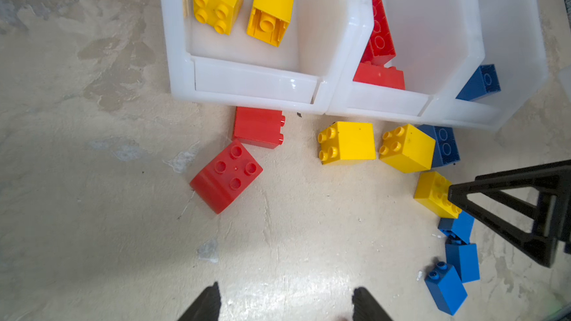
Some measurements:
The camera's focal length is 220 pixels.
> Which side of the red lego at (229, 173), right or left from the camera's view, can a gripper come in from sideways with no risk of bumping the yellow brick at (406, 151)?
left
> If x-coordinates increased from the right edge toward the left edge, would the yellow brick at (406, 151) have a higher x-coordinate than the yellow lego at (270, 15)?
no
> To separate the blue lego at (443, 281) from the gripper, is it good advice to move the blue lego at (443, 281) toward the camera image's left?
no
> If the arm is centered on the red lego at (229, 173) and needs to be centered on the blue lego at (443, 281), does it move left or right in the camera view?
right
